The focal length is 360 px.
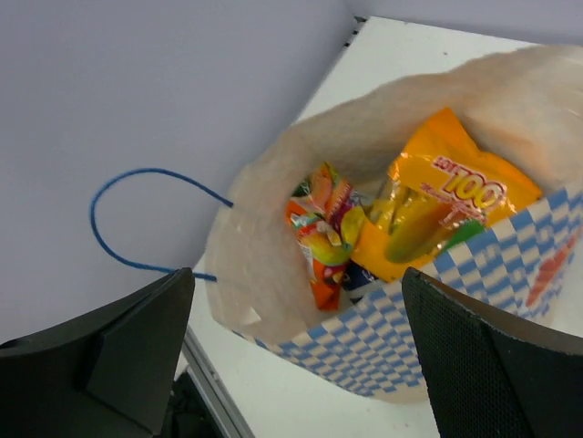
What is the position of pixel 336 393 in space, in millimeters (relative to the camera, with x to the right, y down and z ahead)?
(52, 230, 487)

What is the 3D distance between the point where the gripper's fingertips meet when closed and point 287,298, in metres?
0.24

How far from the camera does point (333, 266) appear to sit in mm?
362

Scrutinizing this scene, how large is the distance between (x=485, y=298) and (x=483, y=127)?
18.4cm

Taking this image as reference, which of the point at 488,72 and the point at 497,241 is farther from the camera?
the point at 488,72

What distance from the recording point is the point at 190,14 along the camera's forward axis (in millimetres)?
554

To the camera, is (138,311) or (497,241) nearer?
(138,311)

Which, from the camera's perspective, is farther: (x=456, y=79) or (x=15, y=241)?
(x=15, y=241)

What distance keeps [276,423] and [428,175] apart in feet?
1.37

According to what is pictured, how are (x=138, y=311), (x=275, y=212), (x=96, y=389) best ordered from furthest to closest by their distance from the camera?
(x=275, y=212)
(x=138, y=311)
(x=96, y=389)

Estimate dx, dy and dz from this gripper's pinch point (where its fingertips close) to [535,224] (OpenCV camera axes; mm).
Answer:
(144, -18, 65)

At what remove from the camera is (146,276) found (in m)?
0.74

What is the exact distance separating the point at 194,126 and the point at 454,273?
552mm

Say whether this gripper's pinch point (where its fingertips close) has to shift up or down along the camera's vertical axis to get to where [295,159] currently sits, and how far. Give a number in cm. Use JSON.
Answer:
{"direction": "up", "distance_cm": 8.3}

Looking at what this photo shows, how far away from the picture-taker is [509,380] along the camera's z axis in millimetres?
73

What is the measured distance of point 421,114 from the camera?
13.66 inches

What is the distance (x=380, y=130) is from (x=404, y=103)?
3.8 cm

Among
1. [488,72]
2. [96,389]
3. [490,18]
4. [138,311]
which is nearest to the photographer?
[96,389]

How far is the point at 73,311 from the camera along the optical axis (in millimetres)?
677

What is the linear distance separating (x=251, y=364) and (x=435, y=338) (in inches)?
20.55

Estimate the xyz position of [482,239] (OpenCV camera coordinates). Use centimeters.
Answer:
(11.1, 0.9, 21.6)

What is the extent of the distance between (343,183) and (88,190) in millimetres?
450

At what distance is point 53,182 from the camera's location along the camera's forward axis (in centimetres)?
55.2

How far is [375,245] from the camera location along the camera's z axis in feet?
1.18

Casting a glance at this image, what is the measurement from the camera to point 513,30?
495 millimetres

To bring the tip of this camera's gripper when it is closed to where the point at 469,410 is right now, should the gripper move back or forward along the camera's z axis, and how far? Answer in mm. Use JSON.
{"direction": "back", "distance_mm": 60}

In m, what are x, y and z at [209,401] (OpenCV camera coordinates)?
(-0.150, 0.295, 0.596)
